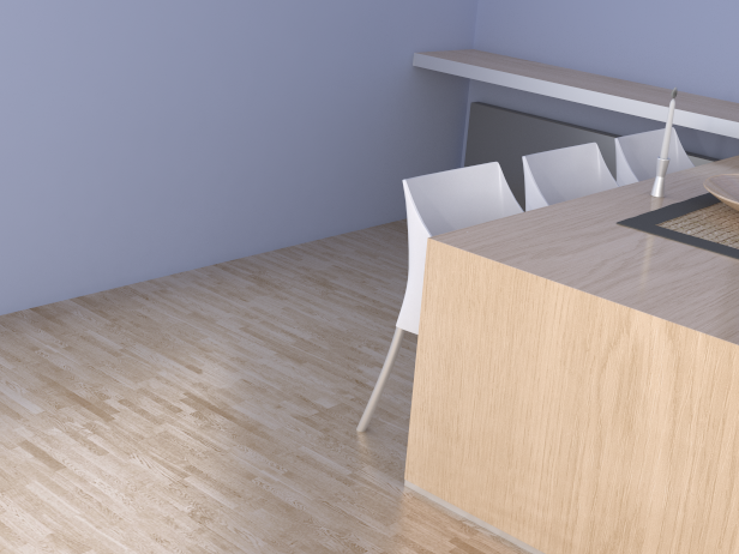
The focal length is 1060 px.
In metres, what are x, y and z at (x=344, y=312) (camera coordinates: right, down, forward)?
(-0.09, 0.14, 4.12)

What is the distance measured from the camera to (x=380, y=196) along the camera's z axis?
518 cm

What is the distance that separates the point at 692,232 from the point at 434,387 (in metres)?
0.86

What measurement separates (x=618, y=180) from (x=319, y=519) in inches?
68.5

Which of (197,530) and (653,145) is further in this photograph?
(653,145)

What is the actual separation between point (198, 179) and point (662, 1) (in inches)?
85.3

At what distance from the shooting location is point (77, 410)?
3238 mm

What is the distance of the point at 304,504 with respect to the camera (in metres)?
2.83

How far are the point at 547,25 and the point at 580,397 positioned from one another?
299 cm

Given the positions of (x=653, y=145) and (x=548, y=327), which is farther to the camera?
(x=653, y=145)

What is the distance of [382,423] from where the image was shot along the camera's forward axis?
3280 mm

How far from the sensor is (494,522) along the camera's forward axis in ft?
9.00

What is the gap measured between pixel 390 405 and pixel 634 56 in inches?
89.2

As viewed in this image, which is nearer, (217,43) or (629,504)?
(629,504)

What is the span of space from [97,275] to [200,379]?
858 mm

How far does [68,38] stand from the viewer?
373 centimetres

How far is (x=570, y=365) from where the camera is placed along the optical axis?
2476 mm

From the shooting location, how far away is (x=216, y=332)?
385cm

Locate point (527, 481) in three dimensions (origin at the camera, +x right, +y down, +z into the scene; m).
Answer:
(0.39, 0.51, 2.64)

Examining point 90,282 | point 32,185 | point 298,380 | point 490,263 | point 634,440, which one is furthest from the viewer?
point 90,282

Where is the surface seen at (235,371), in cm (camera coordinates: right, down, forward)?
(-44, 31, 356)

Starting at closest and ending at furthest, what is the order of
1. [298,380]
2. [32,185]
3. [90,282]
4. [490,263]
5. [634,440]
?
[634,440] → [490,263] → [298,380] → [32,185] → [90,282]

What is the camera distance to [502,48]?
5.25m
